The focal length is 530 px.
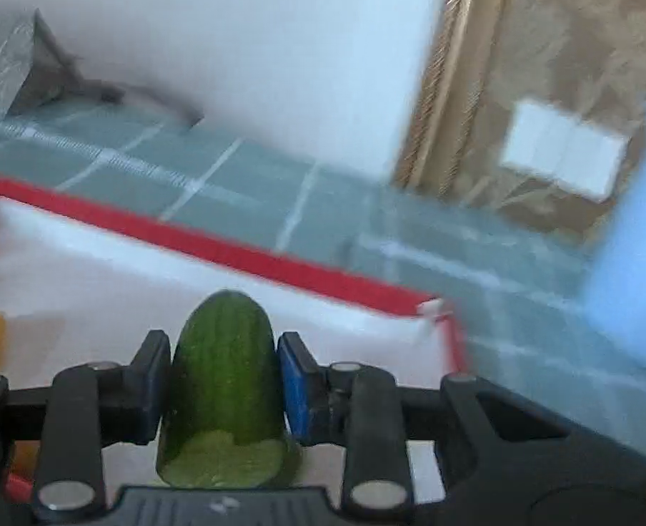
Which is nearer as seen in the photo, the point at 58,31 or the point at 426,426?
the point at 426,426

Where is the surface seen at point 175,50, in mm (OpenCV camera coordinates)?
(-211, -312, 718)

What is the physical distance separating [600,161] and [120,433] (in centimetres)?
72.9

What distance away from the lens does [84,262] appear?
0.985 ft

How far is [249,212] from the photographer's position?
1.456 feet

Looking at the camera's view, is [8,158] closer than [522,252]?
Yes

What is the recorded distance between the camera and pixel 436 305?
0.316m

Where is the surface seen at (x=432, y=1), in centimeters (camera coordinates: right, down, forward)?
(16.5, -35.4, 66.8)

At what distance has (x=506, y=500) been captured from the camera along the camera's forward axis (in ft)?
0.194

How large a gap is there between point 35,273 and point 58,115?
313 mm

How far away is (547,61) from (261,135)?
1.382ft

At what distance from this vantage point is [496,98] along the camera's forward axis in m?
0.636

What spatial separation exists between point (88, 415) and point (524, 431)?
0.069m

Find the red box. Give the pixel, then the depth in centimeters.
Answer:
(167, 228), 31.0 centimeters

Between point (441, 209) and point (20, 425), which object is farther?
point (441, 209)

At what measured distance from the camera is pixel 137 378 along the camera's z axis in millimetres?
96

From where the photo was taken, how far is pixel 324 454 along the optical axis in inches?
8.63

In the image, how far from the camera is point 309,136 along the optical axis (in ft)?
2.500
